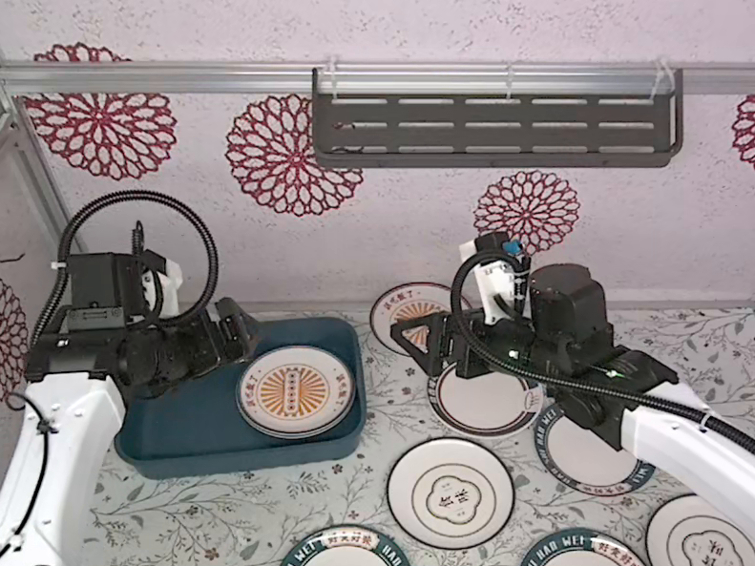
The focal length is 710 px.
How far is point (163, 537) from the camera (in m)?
0.965
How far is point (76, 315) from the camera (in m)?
0.635
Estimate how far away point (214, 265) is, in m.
0.694
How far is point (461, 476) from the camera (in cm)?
102.3
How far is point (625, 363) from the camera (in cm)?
63.6
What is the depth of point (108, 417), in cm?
56.1
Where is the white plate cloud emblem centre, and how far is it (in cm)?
(447, 493), 100.4 cm
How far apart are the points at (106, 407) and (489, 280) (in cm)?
38.7
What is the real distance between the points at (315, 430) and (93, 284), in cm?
47.1
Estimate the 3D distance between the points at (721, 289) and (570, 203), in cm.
34.9
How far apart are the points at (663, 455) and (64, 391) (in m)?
0.480
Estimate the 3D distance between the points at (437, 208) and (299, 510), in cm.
52.1
